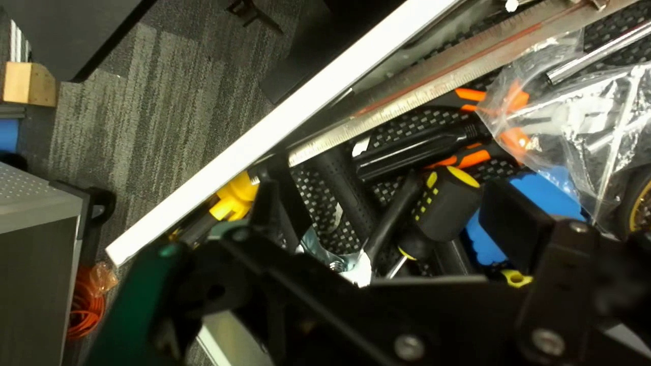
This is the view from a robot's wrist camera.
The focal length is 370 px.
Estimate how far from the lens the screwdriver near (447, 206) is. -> Approximately 217mm.
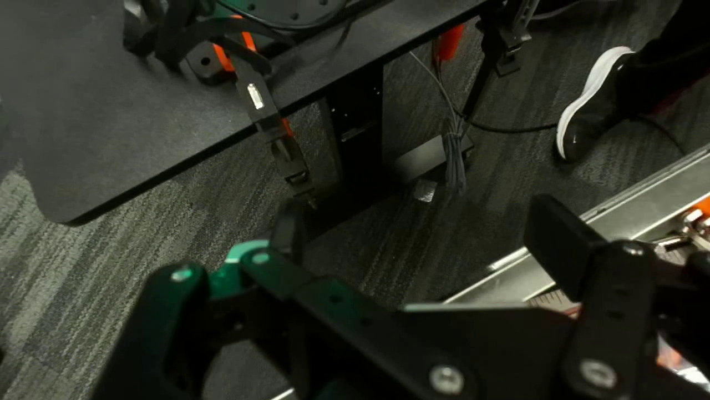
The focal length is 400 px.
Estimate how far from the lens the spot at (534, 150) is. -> Approximately 1095mm.
